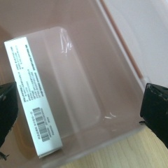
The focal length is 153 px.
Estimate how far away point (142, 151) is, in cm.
26.4
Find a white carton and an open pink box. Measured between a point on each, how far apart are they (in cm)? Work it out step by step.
White carton: at (33, 105), depth ≈ 17.1 cm
Open pink box: at (126, 59), depth ≈ 16.3 cm
Offset in the image plane ≈ 11.3 cm
Depth offset = 17.1 - 16.3 = 0.8 cm
Total distance = sqrt(offset in the image plane^2 + depth offset^2) = sqrt(11.3^2 + 0.8^2) = 11.3 cm
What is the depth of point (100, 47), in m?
0.209
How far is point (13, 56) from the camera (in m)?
0.185
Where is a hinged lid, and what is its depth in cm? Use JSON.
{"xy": [160, 38], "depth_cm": 21.0}
